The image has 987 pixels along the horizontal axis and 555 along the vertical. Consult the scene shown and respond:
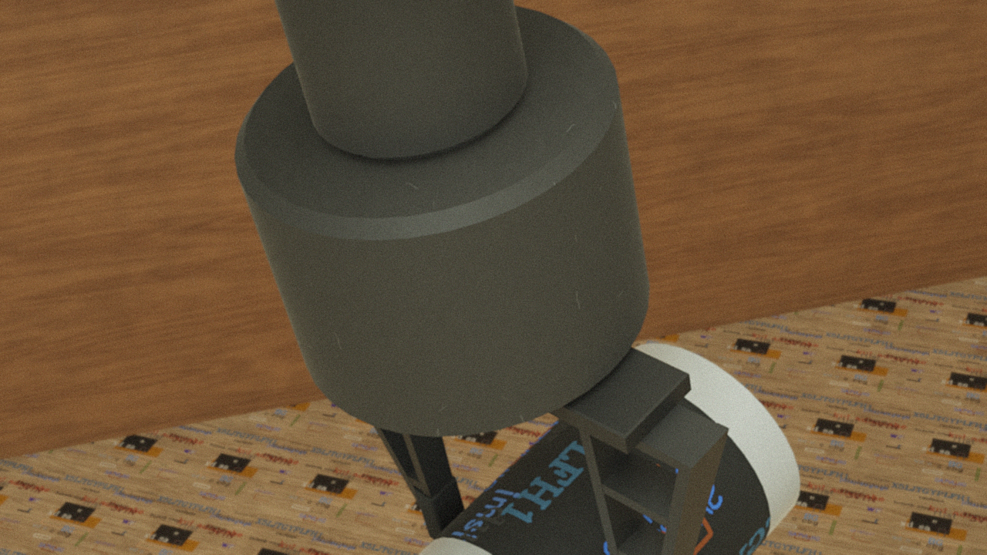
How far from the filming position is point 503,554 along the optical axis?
1.352 ft

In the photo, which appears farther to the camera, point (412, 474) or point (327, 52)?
point (412, 474)

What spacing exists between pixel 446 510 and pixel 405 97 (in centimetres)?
17.8

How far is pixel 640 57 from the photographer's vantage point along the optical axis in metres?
2.08

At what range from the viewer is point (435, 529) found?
0.45m

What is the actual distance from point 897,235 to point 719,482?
1.96 metres

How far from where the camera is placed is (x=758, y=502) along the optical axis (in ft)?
1.46

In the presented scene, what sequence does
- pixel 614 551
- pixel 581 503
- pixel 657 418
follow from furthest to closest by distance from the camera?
pixel 581 503
pixel 614 551
pixel 657 418

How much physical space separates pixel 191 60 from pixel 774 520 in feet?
5.28

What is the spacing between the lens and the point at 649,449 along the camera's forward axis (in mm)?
339

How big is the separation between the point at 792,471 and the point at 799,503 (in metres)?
1.59

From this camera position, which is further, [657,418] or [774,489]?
[774,489]

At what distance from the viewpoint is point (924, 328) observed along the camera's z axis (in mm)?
2289

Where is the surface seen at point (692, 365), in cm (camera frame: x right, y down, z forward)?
(5.7, 2.5, 45.2)

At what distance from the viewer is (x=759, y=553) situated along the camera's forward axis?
1.93 metres

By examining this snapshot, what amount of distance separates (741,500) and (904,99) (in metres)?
1.85

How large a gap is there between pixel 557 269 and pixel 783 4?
183.7 cm

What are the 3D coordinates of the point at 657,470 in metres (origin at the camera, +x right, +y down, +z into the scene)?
(0.038, 0.045, 0.366)

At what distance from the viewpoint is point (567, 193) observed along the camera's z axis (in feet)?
1.02

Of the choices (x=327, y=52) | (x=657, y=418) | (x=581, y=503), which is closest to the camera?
(x=327, y=52)

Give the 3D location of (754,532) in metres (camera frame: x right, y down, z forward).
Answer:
(0.074, 0.072, 0.446)

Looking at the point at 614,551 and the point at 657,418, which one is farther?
the point at 614,551

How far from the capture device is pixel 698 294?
2.30 meters
